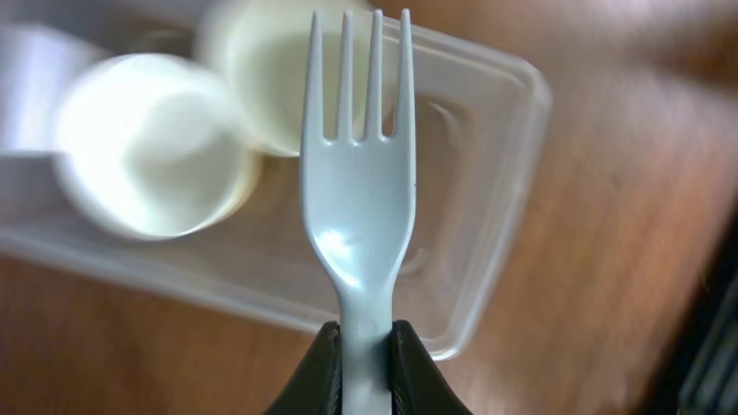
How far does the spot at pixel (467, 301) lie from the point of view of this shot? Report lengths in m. 0.327 m
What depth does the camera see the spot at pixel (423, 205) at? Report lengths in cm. 31.7 cm
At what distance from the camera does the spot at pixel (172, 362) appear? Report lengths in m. 0.342 m
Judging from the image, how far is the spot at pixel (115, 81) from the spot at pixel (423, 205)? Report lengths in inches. 9.3 in
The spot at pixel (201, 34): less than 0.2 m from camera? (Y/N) N
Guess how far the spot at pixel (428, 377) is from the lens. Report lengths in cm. 6.5 cm
